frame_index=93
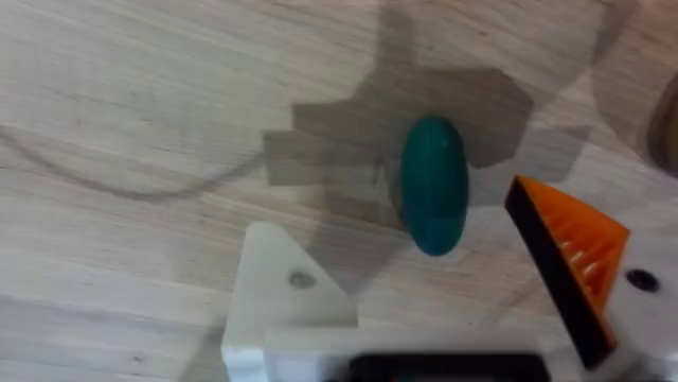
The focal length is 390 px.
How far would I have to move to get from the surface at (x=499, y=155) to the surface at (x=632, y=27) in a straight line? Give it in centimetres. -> 8 cm.
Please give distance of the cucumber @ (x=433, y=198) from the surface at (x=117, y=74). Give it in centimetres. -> 16 cm.
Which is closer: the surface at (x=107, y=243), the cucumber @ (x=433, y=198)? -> The cucumber @ (x=433, y=198).
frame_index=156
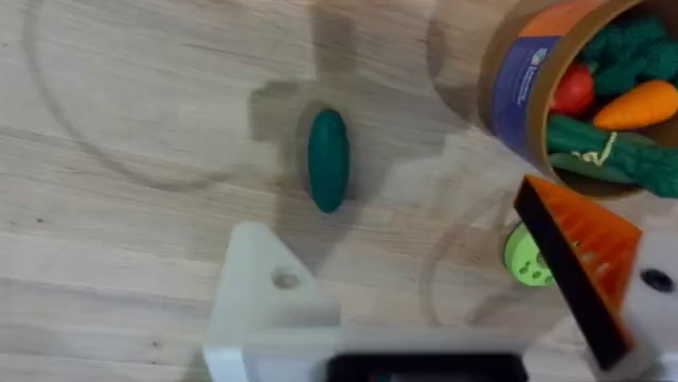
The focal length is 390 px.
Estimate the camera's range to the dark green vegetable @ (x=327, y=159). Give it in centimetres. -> 30 cm.
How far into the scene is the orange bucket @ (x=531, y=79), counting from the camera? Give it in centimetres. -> 26 cm.
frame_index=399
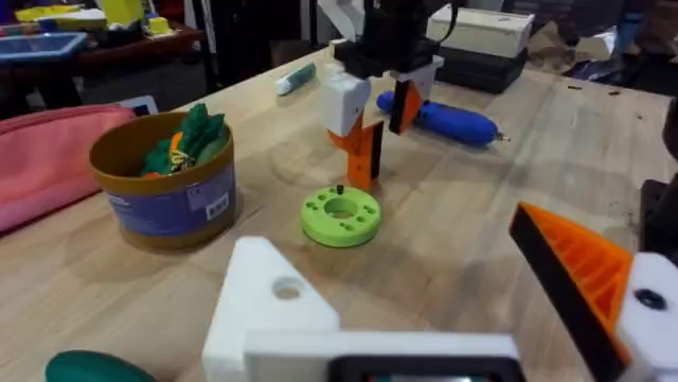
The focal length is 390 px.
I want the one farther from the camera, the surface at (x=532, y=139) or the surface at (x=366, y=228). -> The surface at (x=532, y=139).
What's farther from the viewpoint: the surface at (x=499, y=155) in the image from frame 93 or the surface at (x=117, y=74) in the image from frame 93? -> The surface at (x=499, y=155) in the image from frame 93.
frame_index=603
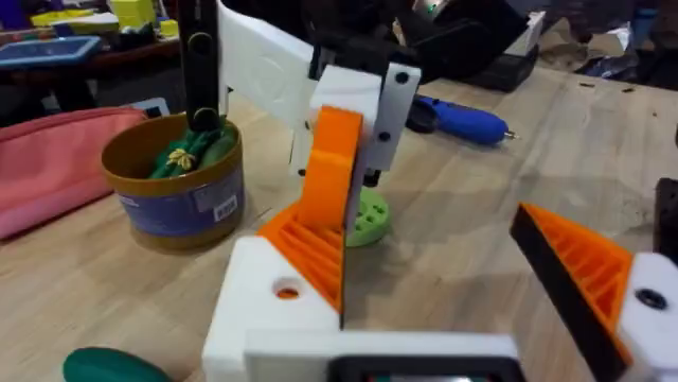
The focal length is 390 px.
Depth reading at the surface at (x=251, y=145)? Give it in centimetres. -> 59 cm.
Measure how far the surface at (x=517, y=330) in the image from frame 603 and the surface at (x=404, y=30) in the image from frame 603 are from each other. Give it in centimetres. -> 27 cm.
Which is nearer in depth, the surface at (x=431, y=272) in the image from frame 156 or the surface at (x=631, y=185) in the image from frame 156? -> The surface at (x=631, y=185) in the image from frame 156.
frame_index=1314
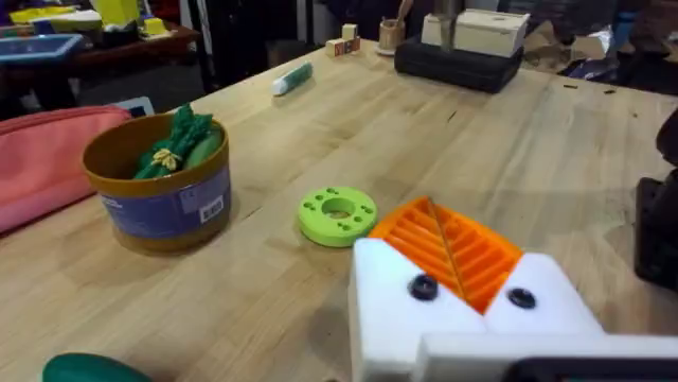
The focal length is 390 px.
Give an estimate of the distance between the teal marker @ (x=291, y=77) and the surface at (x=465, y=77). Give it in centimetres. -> 34 cm.
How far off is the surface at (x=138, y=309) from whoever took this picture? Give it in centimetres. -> 34 cm.
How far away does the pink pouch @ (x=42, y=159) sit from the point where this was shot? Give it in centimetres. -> 44 cm.
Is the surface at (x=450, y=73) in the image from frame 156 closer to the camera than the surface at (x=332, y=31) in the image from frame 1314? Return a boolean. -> True
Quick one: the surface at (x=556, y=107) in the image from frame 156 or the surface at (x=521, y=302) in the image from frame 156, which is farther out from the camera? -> The surface at (x=521, y=302) in the image from frame 156.
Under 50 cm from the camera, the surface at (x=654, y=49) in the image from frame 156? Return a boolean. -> True
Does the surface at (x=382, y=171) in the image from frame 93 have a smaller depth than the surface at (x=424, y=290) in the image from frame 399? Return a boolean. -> True
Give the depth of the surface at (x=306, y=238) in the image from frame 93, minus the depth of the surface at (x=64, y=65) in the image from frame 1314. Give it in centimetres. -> -97 cm.
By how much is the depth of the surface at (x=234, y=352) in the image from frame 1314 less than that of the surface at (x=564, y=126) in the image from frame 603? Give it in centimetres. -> 32 cm.
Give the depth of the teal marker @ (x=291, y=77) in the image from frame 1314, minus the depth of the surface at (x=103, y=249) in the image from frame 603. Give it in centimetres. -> 34 cm.
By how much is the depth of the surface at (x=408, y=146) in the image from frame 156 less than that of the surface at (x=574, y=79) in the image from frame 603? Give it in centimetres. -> 47 cm.
